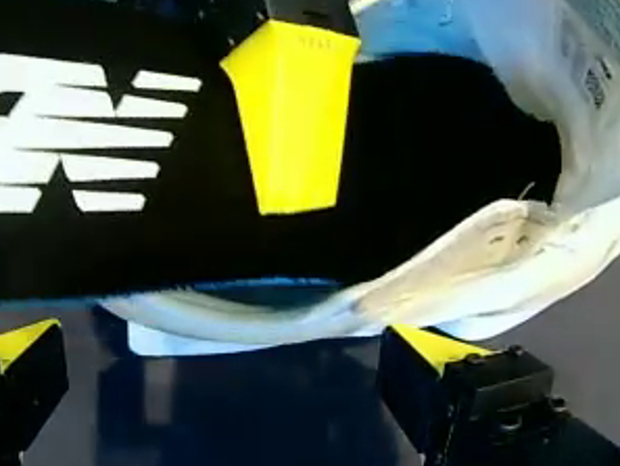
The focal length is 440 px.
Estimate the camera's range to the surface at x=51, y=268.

63 millimeters

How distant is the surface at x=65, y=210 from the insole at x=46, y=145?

11 millimeters

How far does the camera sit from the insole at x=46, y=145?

62 millimeters

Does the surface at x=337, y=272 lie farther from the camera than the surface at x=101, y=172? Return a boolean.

True

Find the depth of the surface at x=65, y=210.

65 millimeters

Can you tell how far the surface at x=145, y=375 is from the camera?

185 millimeters

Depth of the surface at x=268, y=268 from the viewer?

96 millimeters

